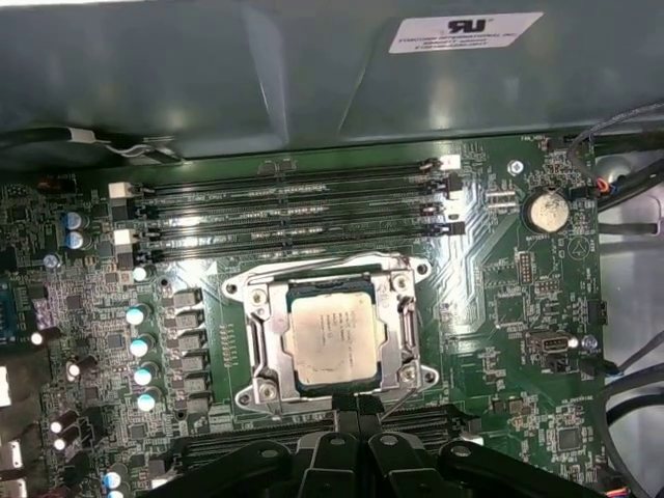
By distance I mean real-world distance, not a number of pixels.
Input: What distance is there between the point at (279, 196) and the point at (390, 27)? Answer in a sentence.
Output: The distance from the point at (279, 196) to the point at (390, 27) is 121 mm.
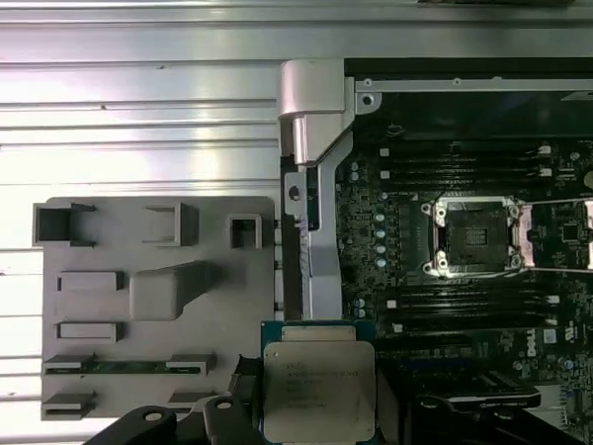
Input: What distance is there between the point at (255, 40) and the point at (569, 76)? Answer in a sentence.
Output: The distance from the point at (255, 40) to the point at (569, 76) is 273 mm.
